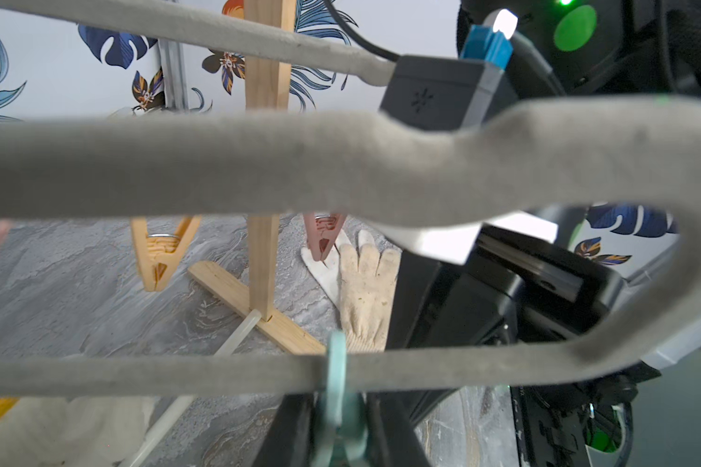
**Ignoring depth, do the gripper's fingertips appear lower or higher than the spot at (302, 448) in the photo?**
Higher.

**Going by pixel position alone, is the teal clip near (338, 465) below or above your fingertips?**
Below.

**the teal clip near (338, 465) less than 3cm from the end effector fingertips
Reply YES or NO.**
YES.

